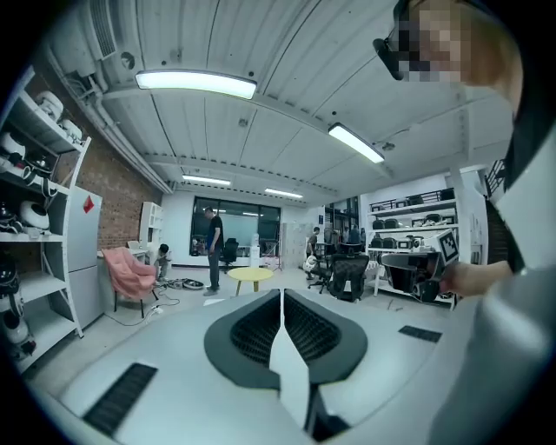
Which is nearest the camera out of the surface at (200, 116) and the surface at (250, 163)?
The surface at (200, 116).
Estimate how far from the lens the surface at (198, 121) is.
Around 1.60 meters.
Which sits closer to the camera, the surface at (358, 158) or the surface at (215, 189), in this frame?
The surface at (358, 158).
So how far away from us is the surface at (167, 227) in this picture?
Around 3.85 meters.
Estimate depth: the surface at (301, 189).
Around 4.21 meters.
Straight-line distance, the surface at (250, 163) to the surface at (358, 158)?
Around 2.48 meters.
